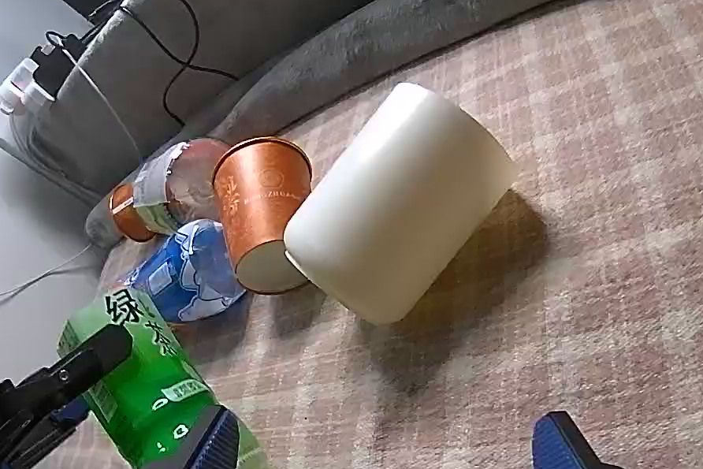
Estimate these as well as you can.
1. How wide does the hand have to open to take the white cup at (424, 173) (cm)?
~6.5 centimetres
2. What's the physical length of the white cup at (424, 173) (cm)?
~9.4 centimetres
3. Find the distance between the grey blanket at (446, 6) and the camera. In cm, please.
~30.2 centimetres
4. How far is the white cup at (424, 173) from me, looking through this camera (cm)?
~19.1 centimetres
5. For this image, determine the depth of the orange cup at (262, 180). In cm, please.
~28.4 centimetres
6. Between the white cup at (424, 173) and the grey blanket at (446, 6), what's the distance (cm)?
~19.2 centimetres
